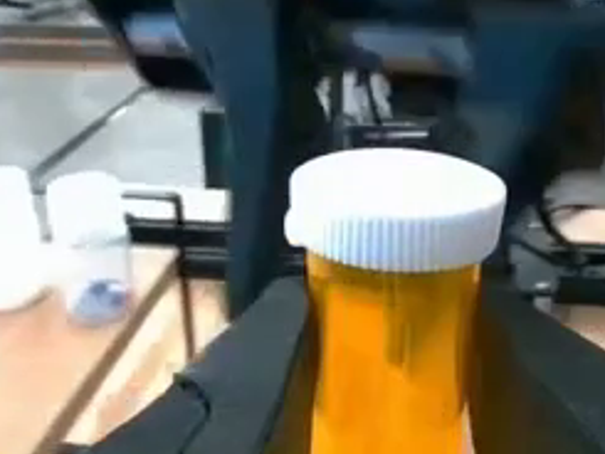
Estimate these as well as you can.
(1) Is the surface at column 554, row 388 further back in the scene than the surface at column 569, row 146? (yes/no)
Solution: No
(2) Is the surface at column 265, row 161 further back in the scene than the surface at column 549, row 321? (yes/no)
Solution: Yes
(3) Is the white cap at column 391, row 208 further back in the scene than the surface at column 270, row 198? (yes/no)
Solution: No
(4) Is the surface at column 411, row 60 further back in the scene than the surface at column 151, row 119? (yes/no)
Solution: No
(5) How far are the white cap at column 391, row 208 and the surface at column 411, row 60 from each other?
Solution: 12.4 cm
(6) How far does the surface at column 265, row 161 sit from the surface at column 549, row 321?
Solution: 10.3 cm
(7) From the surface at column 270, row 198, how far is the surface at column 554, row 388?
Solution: 11.6 cm
